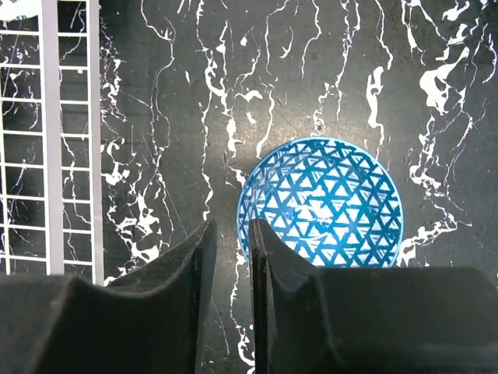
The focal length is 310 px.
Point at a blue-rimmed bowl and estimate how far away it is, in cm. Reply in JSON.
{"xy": [327, 198], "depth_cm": 25.6}
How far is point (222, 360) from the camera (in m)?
0.30
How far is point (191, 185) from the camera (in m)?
0.29
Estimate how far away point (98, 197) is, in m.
0.24
